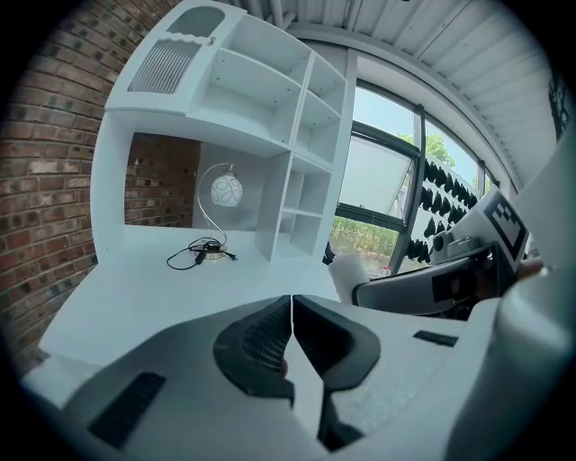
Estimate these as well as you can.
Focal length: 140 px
Does pixel (x=209, y=173) lie farther from the camera than pixel (x=285, y=278)? Reply YES or NO.
YES.

Please report the distance between the lens and pixel (x=206, y=206).
1.039 m.

Identify the one closer to the camera: pixel (x=208, y=139) or pixel (x=262, y=186).
Pixel (x=208, y=139).

From this vantage point, how far off is pixel (x=194, y=283)?
0.365 m.

What is the true 3D distance from pixel (x=285, y=278) to pixel (x=194, y=283)?
0.326 m.

Pixel (x=324, y=113) is how far from the camera?
0.622 m.

